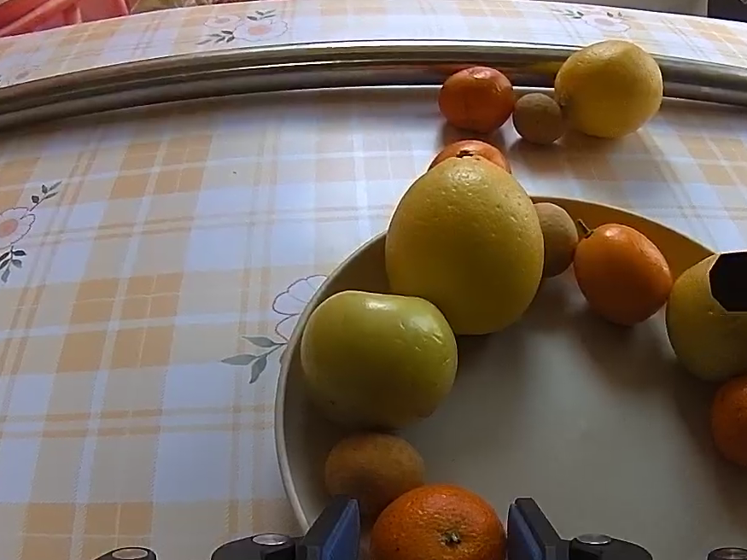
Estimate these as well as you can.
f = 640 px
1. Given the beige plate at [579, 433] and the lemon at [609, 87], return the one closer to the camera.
the beige plate
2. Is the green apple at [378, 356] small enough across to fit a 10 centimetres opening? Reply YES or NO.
YES
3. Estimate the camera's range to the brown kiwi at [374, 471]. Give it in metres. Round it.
0.18 metres
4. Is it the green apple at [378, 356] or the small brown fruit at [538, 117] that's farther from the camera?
the small brown fruit
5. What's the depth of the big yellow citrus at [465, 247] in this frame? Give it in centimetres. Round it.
20 centimetres
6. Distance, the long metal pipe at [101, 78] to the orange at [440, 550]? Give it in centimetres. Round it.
33 centimetres
